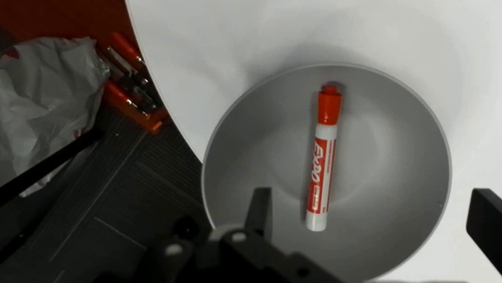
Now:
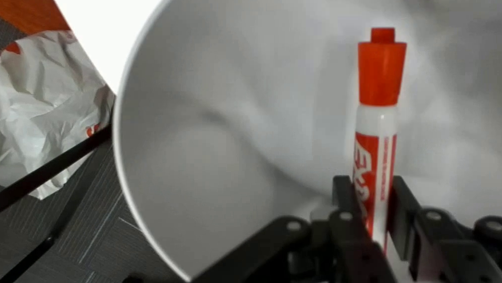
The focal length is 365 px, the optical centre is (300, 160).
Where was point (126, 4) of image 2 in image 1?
[192, 70]
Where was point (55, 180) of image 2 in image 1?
[40, 180]
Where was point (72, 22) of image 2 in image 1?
[154, 79]
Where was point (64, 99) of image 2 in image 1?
[59, 103]
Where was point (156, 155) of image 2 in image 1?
[219, 173]
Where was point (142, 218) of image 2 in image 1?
[211, 211]
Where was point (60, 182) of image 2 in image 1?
[43, 181]
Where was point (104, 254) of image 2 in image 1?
[77, 253]
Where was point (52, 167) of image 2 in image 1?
[43, 167]
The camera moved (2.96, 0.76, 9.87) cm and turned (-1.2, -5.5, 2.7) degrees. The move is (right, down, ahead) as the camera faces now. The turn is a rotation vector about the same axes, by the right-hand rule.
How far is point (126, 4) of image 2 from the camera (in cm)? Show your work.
In image 1: (192, 70)
Lens distortion: small
Without the rotation = (192, 70) rotated by (1.2, 5.5, -2.7) degrees = (225, 68)
Shift in x = 225 - 126 = 99 px
Pixels from centre = 225 - 300 = -75 px
Depth = (focal length * move right - pixels from centre * move ahead) / shift = (365 * 2.96 - (-75) * 9.87) / 99 = (1080.4 - (-740.25)) / 99 = 1820.65 / 99 = 18.4 cm
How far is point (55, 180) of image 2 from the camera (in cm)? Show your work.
In image 1: (40, 180)
Lens distortion: small
Without the rotation = (40, 180) rotated by (1.2, 5.5, -2.7) degrees = (91, 182)
Shift in x = 91 - 55 = 36 px
Pixels from centre = 91 - 300 = -209 px
Depth = (focal length * move right - pixels from centre * move ahead) / shift = (365 * 2.96 - (-209) * 9.87) / 36 = (1080.4 - (-2062.83)) / 36 = 3143.23 / 36 = 87.3 cm
